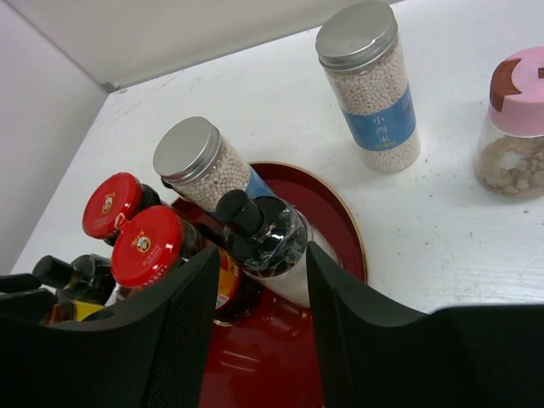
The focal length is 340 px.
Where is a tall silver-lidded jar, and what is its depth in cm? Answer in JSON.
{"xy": [358, 44], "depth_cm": 22.7}
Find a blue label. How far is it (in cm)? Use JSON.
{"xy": [386, 129], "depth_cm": 28.5}
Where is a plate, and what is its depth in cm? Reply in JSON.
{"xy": [261, 365], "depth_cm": 30.6}
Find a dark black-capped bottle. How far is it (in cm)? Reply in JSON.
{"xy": [86, 280], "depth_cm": 30.3}
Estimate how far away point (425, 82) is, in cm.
37.2
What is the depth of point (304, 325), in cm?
30.5
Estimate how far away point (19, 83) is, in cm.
69.1
